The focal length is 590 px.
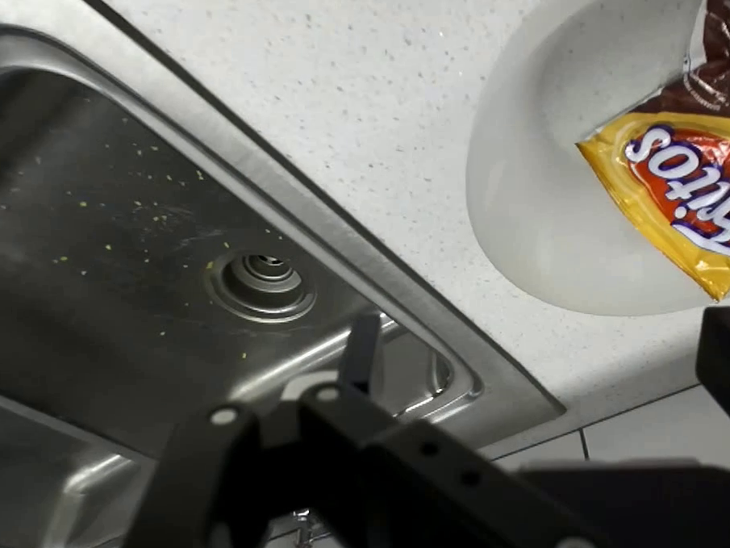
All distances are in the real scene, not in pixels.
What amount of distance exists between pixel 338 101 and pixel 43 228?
26.4 cm

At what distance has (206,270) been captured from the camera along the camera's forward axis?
0.532 meters

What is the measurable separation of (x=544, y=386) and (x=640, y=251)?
197 mm

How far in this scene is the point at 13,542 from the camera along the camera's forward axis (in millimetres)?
802

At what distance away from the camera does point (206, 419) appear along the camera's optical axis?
11.1cm

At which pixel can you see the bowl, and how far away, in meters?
(530, 211), 0.369 meters

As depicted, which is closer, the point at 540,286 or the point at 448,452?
the point at 448,452

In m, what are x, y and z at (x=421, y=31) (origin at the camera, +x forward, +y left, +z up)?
(0.315, -0.030, 0.129)

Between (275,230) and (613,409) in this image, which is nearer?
(275,230)

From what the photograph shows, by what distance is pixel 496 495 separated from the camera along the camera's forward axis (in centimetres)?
8.1

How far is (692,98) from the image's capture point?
296 mm

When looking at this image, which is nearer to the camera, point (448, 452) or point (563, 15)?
point (448, 452)

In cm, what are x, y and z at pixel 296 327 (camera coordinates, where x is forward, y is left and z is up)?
(58.7, 6.5, -5.2)

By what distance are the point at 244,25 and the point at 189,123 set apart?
0.073 metres

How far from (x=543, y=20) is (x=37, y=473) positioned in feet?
2.687

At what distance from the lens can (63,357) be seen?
575 millimetres

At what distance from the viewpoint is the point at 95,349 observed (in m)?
0.590

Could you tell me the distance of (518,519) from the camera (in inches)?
2.92
